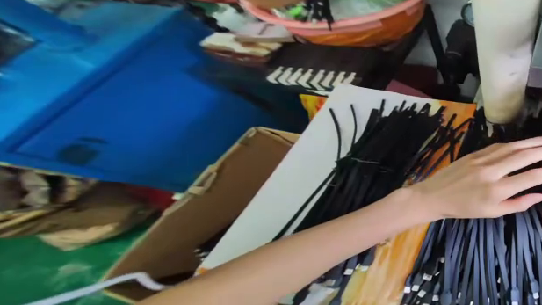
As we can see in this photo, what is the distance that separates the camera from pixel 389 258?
0.332 metres

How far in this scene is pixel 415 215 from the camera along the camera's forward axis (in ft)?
0.847

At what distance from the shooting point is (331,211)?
37.9 cm

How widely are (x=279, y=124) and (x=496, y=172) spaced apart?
3.000 feet

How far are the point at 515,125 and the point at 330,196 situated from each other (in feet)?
0.910

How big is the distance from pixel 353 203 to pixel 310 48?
1.636 feet

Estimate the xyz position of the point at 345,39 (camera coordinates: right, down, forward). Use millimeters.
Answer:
(104, -286, 594)

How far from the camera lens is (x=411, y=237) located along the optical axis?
327 mm

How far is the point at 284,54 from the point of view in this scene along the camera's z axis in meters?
0.731

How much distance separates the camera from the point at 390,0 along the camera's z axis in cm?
53.9

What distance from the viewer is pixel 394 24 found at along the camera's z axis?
1.813 ft

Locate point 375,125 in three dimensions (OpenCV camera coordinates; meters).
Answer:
(0.116, -0.055, 0.439)

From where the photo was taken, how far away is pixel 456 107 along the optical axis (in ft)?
1.250

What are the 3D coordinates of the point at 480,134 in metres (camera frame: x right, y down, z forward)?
(0.241, -0.040, 0.341)

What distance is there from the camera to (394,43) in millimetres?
598
